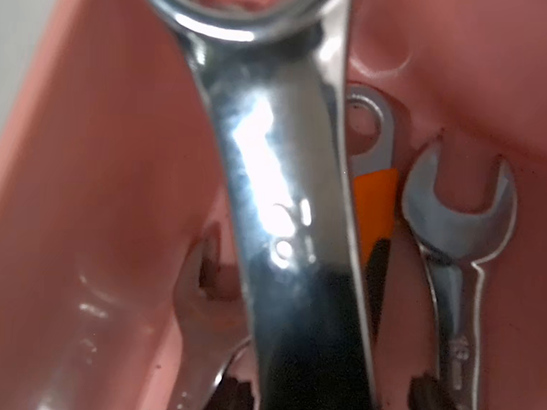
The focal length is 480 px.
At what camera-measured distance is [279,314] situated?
72 mm

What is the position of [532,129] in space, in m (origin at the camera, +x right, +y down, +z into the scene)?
(0.070, -0.019, 0.123)

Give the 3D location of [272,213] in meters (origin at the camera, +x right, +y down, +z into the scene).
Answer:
(0.000, 0.001, 0.069)

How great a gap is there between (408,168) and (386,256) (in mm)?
25

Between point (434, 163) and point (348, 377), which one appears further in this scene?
point (434, 163)

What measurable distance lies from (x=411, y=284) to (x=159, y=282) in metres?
0.071

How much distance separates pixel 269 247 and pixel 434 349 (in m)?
0.091

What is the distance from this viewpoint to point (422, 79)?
0.405 ft

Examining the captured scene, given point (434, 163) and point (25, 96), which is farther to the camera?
point (434, 163)

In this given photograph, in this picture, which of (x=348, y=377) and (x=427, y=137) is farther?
(x=427, y=137)

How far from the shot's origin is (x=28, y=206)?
8.5cm

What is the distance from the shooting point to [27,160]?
0.080 m

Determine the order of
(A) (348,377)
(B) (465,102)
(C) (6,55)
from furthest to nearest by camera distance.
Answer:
(C) (6,55), (B) (465,102), (A) (348,377)

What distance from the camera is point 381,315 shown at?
0.143 meters

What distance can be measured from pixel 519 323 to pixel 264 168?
0.110 m

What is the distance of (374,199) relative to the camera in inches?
5.36

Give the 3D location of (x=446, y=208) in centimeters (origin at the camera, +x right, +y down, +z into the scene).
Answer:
(5.0, 0.0, 13.8)

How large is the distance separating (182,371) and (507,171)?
106mm

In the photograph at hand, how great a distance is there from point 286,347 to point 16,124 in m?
0.051

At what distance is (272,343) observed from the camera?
0.240 feet

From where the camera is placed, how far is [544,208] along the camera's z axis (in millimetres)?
139

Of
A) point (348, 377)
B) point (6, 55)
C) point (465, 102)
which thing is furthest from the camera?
point (6, 55)

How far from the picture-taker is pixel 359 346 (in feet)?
0.238
